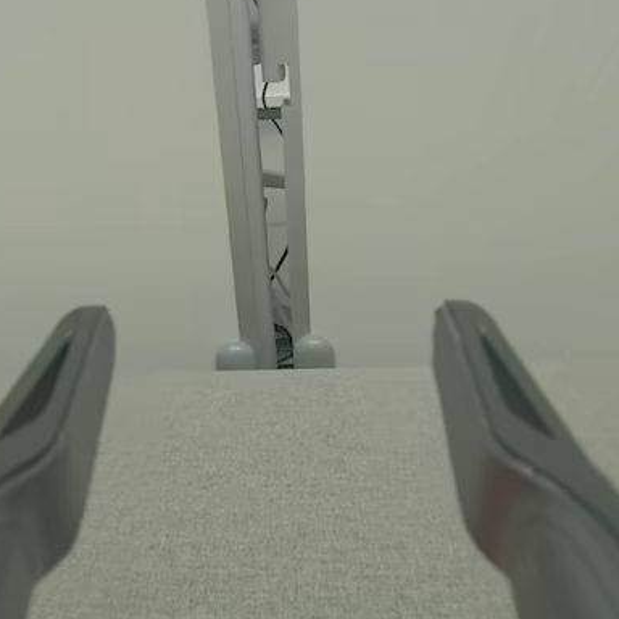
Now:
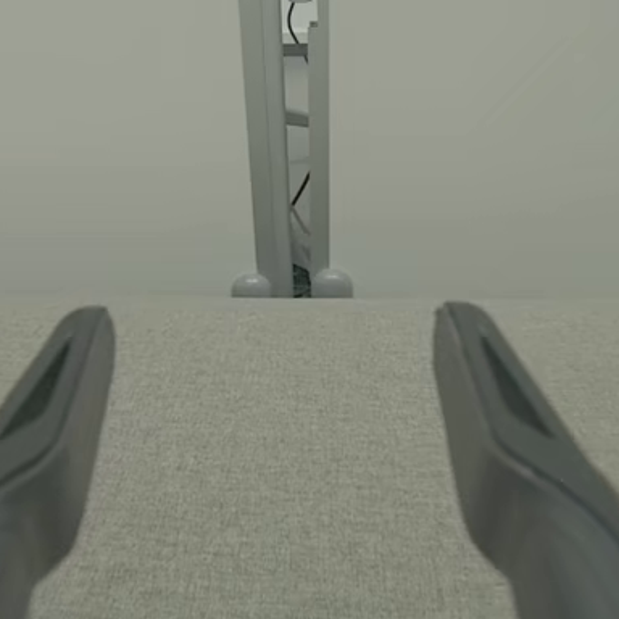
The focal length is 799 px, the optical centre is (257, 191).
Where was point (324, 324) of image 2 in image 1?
[297, 396]
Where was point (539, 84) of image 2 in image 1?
[507, 148]
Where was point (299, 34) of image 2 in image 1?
[272, 103]
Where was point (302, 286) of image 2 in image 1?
[285, 352]
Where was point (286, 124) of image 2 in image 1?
[262, 187]
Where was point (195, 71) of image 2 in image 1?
[175, 144]
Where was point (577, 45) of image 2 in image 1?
[542, 110]
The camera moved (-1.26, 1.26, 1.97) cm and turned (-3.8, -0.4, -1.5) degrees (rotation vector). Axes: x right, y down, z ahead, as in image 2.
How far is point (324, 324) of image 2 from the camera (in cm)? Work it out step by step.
In image 1: (297, 396)
Lens distortion: small
With the camera's turn undone = (297, 396) rotated by (3.8, 0.4, 1.5) degrees = (297, 341)
Parallax in x = 297 - 324 = -27 px
Pixels from centre = 297 - 257 = 40 px
Depth = (focal length * move right - pixels from centre * move ahead) / parallax = (799 * (-1.26) - 40 * 1.97) / (-27) = (-1006.74 - 78.8) / (-27) = -1085.54 / (-27) = 40.2 cm
